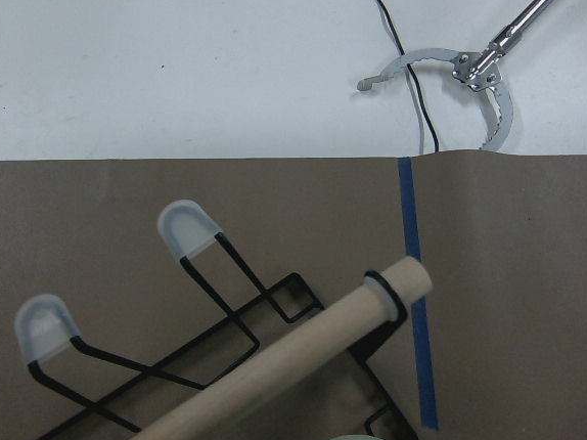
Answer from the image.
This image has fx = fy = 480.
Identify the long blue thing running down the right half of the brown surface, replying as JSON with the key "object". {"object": "strip of blue tape"}
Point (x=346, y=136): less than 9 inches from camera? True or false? False
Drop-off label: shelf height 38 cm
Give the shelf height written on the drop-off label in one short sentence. The shelf height on the label is 38 cm.
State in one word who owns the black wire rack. Unknown
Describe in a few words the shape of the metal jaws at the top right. Curved, like an open claw
